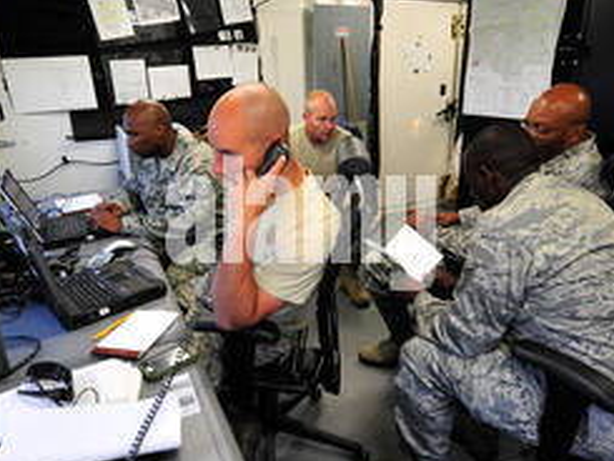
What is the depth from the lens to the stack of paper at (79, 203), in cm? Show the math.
Edge pixels: (57, 204), (102, 198)
Actual size across the view ~ 28.1 cm
Apparent size = sqrt((102 - 57)**2 + (204 - 198)**2) = 45 px
Focal length ~ 470 px
Depth = focal length * actual size / apparent size = 470 * 28.1 / 45 = 293.5 cm
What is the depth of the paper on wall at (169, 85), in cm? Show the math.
Edge pixels: (148, 82), (191, 82)
Actual size across the view ~ 33.9 cm
Apparent size = 191 - 148 = 43 px
Depth = focal length * actual size / apparent size = 470 * 33.9 / 43 = 370.5 cm
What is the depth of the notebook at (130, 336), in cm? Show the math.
Edge pixels: (91, 351), (180, 313)
Actual size across the view ~ 26.1 cm
Apparent size = sqrt((180 - 91)**2 + (351 - 313)**2) = 97 px
Depth = focal length * actual size / apparent size = 470 * 26.1 / 97 = 126.5 cm
